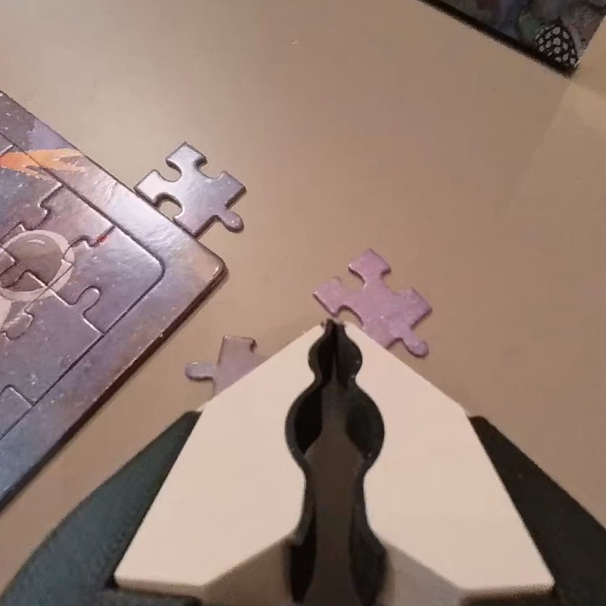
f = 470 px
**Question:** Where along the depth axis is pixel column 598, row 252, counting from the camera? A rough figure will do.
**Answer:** Roughly 16 cm

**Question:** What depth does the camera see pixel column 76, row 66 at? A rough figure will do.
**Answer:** Roughly 21 cm

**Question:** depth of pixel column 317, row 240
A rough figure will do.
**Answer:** Roughly 17 cm

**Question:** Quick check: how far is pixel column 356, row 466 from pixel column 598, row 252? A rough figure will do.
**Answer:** Roughly 11 cm

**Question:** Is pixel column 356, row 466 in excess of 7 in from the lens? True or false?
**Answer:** False

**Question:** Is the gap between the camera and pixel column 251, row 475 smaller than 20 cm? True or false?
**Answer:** True

